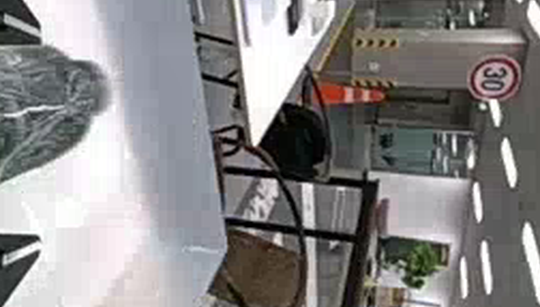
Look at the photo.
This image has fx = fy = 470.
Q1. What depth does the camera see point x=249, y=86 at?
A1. 1.073 metres

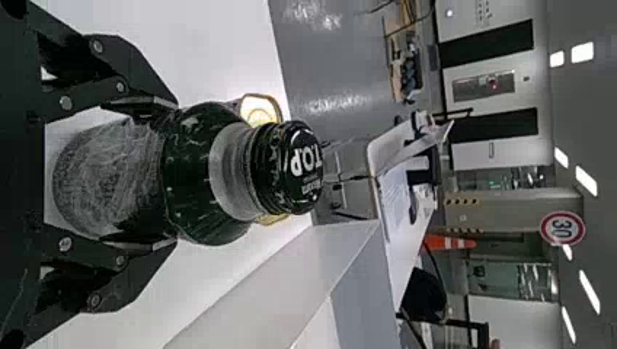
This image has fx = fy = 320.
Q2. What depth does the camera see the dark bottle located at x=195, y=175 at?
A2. 0.124 metres

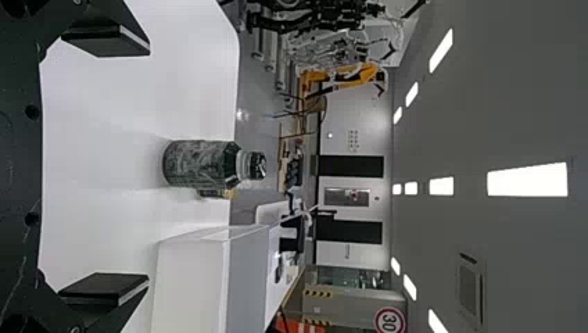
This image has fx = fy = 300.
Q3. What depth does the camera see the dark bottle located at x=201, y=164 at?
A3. 0.383 metres

